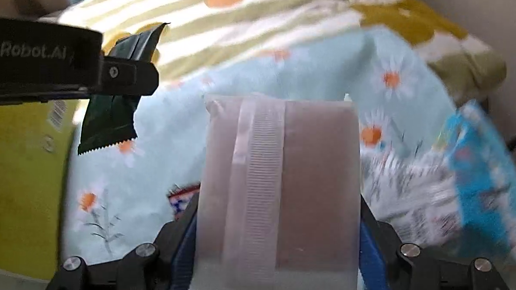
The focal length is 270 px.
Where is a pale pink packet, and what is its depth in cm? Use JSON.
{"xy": [281, 195], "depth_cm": 10.1}
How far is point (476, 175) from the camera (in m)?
0.116
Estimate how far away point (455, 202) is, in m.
0.111
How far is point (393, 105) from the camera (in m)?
0.240
